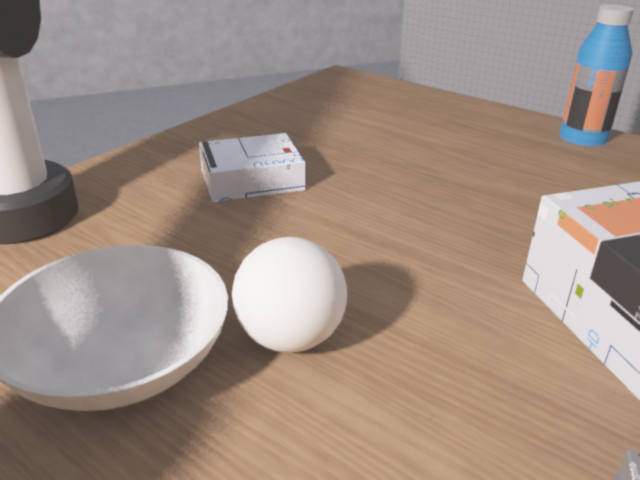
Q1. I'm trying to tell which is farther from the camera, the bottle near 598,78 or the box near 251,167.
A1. the bottle

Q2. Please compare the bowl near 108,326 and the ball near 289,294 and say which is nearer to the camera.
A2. the ball

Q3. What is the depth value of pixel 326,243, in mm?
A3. 472 millimetres

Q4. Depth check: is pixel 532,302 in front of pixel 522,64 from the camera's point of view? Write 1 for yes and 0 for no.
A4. 1

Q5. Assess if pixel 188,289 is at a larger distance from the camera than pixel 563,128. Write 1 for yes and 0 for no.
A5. 0

